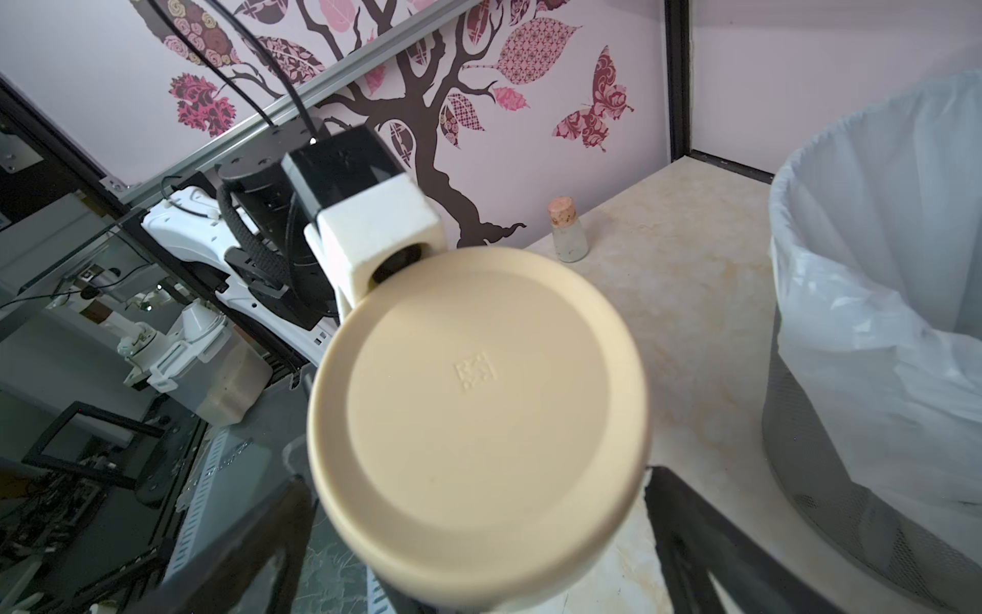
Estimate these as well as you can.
Question: What lateral and vertical jog brings the TCP onto the line toward the white bag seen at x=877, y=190?
Answer: The move is 11 in right and 2 in up.

Question: In this image, is the lid seen at x=478, y=416 less than 0.57 in from the tips of the fingers? Write 1 for yes and 0 for no.
Answer: 0

Question: Along the approach direction, how far is the white bag past the fingertips?
Answer: 8 in along the approach axis.

